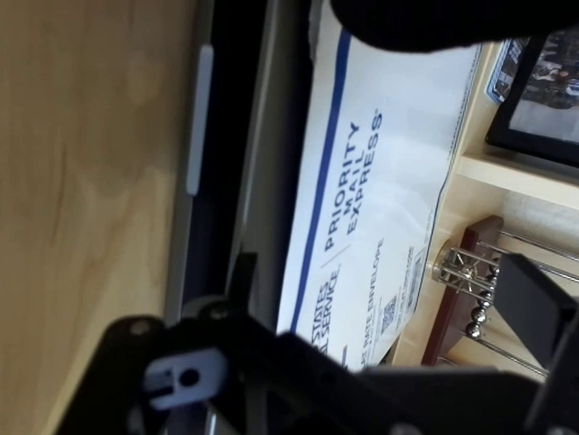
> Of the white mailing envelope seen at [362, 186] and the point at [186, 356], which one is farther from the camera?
the white mailing envelope seen at [362, 186]
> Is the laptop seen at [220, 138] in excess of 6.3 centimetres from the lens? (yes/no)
yes
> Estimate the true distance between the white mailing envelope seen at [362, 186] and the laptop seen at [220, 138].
around 7.8 centimetres
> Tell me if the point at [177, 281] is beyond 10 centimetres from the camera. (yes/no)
yes
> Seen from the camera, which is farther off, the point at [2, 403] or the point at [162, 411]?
the point at [2, 403]
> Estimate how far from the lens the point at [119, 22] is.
around 13.2 centimetres
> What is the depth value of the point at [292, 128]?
around 14.9 centimetres
